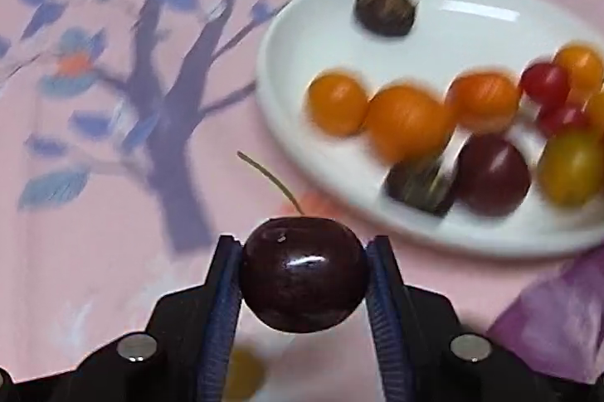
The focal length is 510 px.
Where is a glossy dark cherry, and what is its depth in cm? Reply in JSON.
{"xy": [305, 273], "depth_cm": 10.9}
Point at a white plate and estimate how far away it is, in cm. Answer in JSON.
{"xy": [483, 20], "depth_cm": 37.1}
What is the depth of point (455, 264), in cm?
23.0
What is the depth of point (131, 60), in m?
0.335
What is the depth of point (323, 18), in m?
0.346
